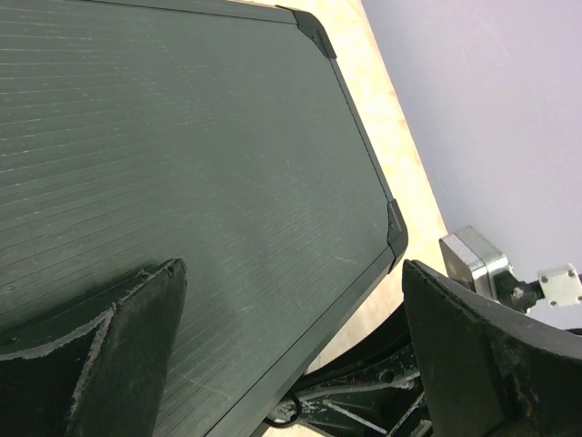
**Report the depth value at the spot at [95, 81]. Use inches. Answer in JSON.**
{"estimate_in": 5.7}

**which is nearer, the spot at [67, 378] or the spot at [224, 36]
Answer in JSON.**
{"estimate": "spot at [67, 378]"}

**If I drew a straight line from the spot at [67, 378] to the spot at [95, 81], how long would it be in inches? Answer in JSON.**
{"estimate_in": 4.4}

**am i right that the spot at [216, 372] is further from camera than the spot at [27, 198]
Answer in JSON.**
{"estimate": true}

